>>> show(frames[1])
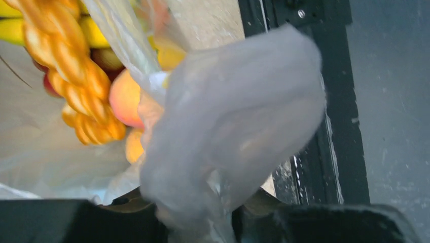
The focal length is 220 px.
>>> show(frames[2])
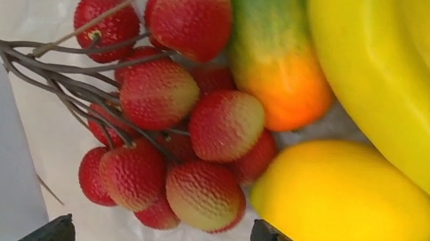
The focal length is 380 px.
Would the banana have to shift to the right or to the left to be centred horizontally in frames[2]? left
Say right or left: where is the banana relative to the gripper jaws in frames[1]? left
